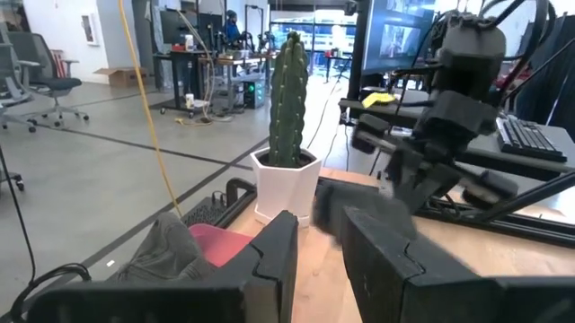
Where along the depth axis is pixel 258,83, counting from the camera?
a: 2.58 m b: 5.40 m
b: 5.40 m
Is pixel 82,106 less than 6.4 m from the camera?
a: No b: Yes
b: Yes
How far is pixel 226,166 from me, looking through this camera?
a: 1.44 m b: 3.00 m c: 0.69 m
b: 3.00 m
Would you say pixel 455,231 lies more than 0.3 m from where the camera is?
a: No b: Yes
b: Yes
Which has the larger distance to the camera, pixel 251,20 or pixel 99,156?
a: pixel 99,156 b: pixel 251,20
b: pixel 251,20
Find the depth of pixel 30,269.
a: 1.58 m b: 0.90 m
a: 1.58 m
